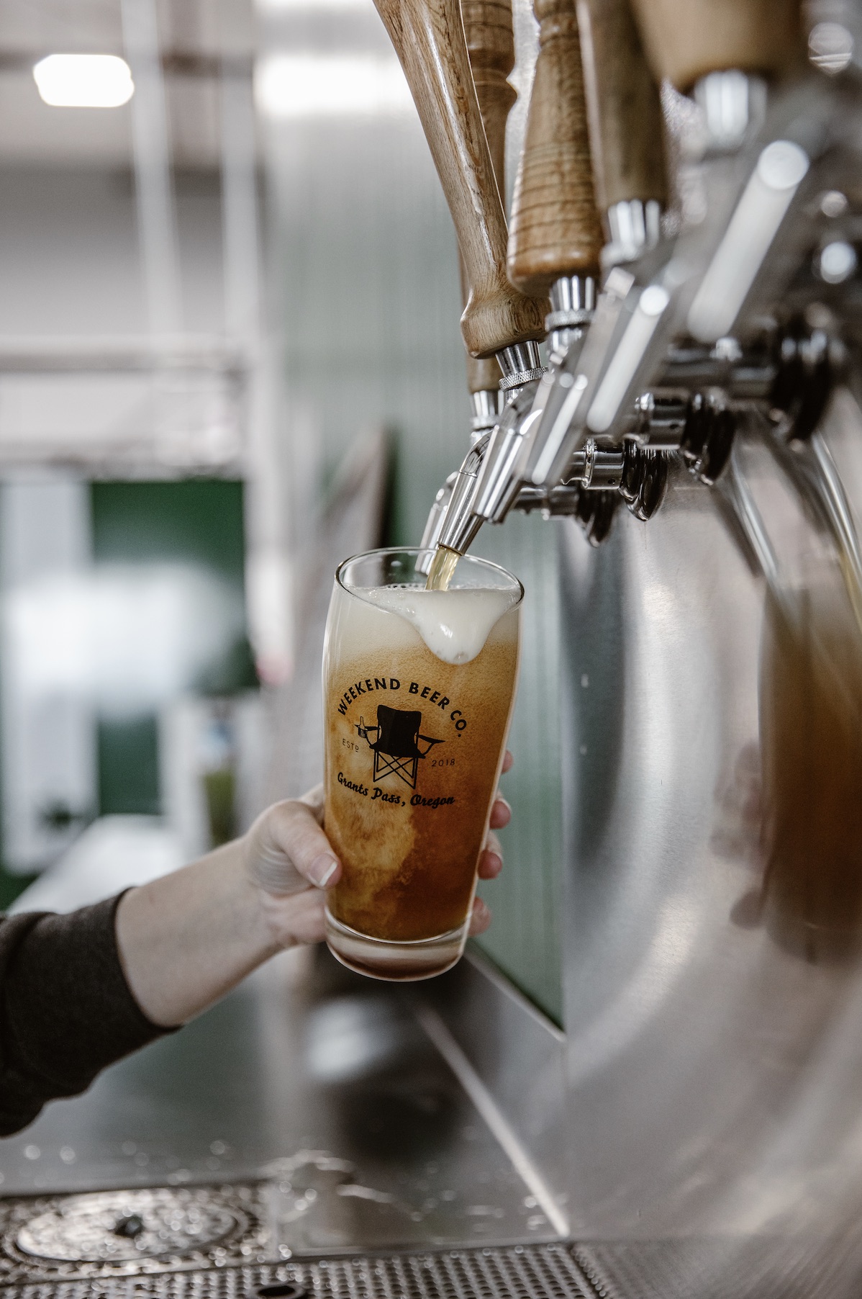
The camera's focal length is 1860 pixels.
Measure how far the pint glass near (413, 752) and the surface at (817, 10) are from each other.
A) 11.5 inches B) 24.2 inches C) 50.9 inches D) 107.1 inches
A
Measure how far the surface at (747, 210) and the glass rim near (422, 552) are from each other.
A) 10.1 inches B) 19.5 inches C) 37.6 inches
A
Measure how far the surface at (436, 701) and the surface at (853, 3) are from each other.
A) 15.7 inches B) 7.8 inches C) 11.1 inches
C
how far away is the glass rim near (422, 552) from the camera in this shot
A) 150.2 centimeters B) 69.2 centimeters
B
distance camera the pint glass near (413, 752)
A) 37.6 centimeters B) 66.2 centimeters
B
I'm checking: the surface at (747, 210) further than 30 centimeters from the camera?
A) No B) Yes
B
